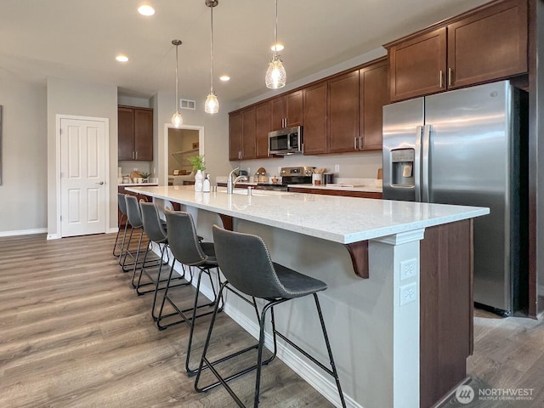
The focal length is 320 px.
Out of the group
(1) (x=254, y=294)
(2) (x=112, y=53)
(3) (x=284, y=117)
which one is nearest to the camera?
(1) (x=254, y=294)

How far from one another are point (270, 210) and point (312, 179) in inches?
137

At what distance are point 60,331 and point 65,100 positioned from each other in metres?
4.49

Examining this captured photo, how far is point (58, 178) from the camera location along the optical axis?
536 cm

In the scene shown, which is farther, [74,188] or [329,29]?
[74,188]

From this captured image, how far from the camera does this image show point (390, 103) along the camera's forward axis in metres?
3.33

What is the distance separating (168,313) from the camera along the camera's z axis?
2.49 metres

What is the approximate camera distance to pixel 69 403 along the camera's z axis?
1.52 metres

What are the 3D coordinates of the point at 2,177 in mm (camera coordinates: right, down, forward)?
(-4677, -464, 5535)

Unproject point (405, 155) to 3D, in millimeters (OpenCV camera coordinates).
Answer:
(1229, -452, 2951)

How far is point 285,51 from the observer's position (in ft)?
13.3

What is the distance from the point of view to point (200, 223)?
9.96 ft

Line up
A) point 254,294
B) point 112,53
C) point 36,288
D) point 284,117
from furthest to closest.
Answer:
point 284,117
point 112,53
point 36,288
point 254,294

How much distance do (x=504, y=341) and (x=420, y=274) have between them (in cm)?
133

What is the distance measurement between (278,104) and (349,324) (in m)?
4.58

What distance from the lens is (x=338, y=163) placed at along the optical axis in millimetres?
4758

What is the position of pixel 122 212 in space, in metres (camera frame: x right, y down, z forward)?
(-1.81, 0.10, 3.87)

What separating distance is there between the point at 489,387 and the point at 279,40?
12.0 ft

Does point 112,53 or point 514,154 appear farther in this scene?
point 112,53

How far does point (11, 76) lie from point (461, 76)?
6.40 meters

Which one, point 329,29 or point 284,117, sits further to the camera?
point 284,117

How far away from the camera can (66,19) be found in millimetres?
3252

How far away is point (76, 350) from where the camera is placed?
1978mm
